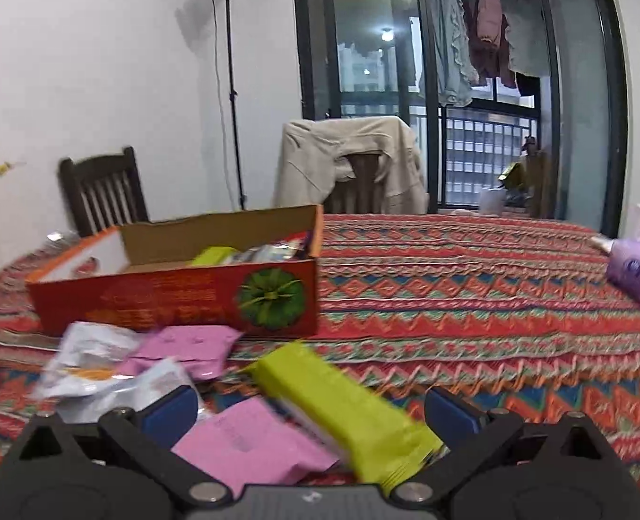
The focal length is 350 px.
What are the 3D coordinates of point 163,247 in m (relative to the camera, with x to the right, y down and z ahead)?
(-0.244, -0.025, 0.513)

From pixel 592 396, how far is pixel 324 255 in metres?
0.380

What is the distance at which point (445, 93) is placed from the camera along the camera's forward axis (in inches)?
88.40

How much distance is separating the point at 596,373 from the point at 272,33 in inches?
81.84

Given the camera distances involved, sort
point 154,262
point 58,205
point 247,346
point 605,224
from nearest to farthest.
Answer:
point 247,346, point 154,262, point 58,205, point 605,224

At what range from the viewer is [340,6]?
68.20 inches

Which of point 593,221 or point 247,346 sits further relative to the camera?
point 593,221

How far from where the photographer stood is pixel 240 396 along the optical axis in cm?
23.2

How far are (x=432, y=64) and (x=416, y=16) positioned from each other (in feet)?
1.167

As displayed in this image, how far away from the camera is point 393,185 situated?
1.184 meters

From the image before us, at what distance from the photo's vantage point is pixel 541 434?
0.066 m

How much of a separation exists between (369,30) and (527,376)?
7.130 feet

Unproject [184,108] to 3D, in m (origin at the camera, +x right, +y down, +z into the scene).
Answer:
(-0.710, -0.833, 1.661)

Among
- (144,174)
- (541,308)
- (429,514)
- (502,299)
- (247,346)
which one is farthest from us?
(144,174)

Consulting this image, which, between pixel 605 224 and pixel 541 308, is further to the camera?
pixel 605 224

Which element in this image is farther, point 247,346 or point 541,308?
point 541,308

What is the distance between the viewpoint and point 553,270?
425mm

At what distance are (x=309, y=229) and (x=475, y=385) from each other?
0.329 meters

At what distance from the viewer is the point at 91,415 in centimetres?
16.2

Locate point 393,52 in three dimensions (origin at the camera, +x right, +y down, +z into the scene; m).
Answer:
(0.445, -1.284, 1.850)

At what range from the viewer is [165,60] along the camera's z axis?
141.9 centimetres

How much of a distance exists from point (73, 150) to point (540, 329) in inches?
47.95

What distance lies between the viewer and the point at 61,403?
6.97 inches
